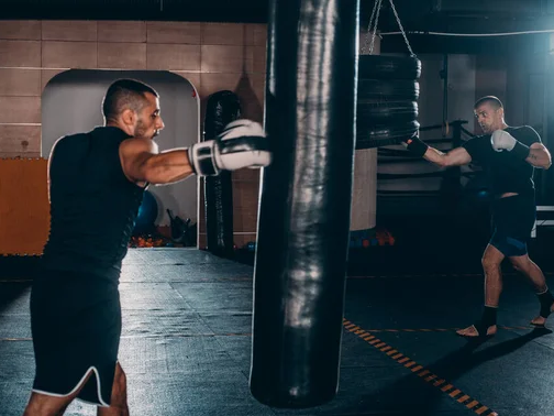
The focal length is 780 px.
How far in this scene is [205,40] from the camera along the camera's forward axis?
48.6ft

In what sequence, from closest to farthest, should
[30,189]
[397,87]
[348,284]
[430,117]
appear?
[397,87], [348,284], [30,189], [430,117]

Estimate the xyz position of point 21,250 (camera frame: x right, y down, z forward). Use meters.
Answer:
(-4.31, 0.71, 13.13)

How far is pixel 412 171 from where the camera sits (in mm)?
20870

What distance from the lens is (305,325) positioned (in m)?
3.67

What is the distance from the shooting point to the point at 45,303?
341 centimetres

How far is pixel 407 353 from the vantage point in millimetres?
6566

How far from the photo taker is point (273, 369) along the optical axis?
3727mm

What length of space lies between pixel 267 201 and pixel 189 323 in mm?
4437

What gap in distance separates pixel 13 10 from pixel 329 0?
38.6ft

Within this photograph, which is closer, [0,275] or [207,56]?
[0,275]

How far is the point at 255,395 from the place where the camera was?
12.7 feet

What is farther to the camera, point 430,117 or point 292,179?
point 430,117

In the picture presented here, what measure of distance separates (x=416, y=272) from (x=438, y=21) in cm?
628

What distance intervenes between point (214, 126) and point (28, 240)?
12.2 ft

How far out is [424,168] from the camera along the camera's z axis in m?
20.9

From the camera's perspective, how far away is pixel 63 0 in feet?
45.8

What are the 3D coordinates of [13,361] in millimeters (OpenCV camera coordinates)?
(-2101, 1224, 6213)

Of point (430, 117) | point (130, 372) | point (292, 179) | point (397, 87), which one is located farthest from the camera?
point (430, 117)

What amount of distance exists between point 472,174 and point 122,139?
55.9 ft

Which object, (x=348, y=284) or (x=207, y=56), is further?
(x=207, y=56)

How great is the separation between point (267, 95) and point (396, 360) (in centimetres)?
335

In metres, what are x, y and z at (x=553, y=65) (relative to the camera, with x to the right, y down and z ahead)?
(7.28, -3.75, 20.54)
